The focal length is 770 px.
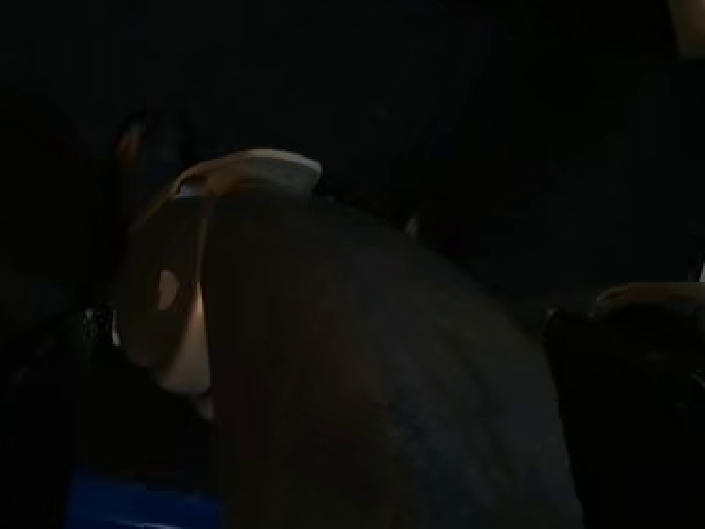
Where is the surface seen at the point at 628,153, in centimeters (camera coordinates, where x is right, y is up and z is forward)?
(27.1, 11.0, 79.2)

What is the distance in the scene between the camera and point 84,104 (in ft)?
1.83

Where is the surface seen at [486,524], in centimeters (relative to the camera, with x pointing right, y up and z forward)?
(1.9, -3.7, 11.4)

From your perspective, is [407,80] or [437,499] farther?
[407,80]

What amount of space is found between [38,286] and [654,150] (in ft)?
1.98

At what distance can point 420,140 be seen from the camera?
674 millimetres

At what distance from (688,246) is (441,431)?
0.79 meters

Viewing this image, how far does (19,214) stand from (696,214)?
2.182 feet

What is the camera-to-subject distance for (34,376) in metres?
0.08

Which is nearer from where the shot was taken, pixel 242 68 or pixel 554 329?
pixel 554 329

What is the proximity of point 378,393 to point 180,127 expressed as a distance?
0.49 metres

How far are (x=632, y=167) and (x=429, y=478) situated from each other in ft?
2.43

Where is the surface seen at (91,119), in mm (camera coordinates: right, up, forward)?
(-198, 110, 564)

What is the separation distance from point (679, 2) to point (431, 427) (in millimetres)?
722

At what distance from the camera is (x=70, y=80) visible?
1.805ft

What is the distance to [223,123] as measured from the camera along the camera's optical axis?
0.61 metres

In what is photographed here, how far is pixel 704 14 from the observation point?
71.8 cm

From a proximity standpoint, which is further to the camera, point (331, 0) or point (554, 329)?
point (331, 0)

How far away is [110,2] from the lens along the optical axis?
55.0 centimetres

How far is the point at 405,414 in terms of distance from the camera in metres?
0.13

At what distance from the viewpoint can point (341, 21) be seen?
63.7 centimetres
